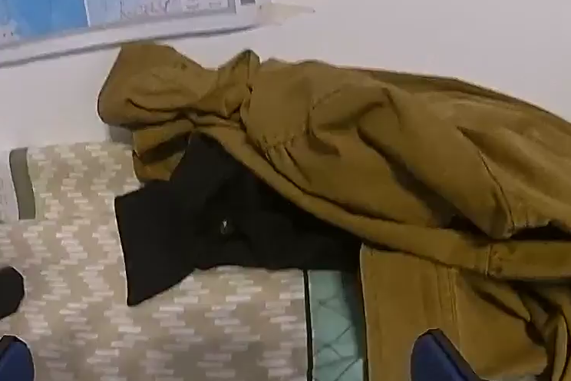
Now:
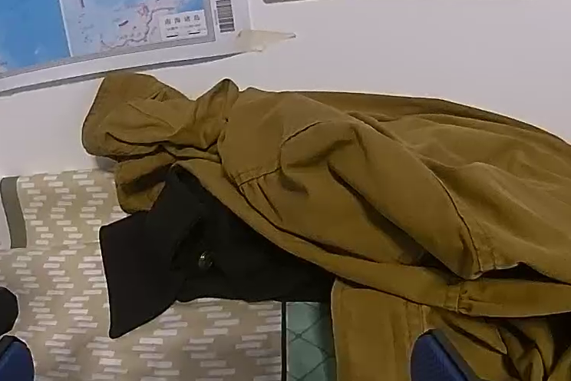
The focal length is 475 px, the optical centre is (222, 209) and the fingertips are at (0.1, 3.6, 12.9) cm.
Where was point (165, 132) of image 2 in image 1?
[188, 98]
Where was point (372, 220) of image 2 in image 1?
[402, 183]
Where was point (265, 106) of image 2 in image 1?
[291, 72]
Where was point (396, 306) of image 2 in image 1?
[426, 268]
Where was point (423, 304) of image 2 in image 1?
[452, 266]
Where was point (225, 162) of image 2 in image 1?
[249, 128]
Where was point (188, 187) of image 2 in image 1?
[212, 151]
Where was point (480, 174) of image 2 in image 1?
[508, 139]
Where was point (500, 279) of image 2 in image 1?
[528, 241]
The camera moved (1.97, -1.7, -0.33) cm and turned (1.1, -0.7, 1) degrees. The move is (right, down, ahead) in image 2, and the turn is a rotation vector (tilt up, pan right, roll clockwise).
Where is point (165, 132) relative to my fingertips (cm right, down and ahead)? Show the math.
Match in image 1: (188, 98)
Lens distortion: small
Corrected for the turn = (188, 98) rotated by (-1.1, 0.7, -1) degrees = (192, 108)
Parallax in x = 192 - 165 = 27 px
Pixels from centre = 192 - 222 = -30 px
Depth = (focal length * move right - pixels from centre * move ahead) / parallax = (475 * 1.97 - (-30) * (-0.33)) / 27 = (935.75 - 9.9) / 27 = 925.85 / 27 = 34.3 cm
Right of the camera = (x - centre x) * depth / focal length = (165 - 222) * 34.3 / 475 = -4.1 cm
Down from the camera = (y - centre y) * depth / focal length = (132 - 209) * 34.3 / 475 = -5.6 cm
From the fingertips = (right, down, depth) - fingertips = (-4.1, -5.6, 34.3) - (0.1, 3.6, 12.9) = (-4.2, -9.2, 21.4) cm
If I closed now, would that point be between the fingertips? no
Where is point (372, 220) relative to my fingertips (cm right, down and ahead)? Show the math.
Match in image 1: (402, 183)
Lens distortion: too large to triangulate
Depth by eye: about 23.9 cm
Right of the camera: about 7.8 cm
Down from the camera: about 0.6 cm
From the fingertips = (right, down, depth) - fingertips = (7.8, 0.6, 23.9) - (0.1, 3.6, 12.9) = (7.7, -3.0, 11.0) cm
If I closed now, would that point be between the fingertips? no
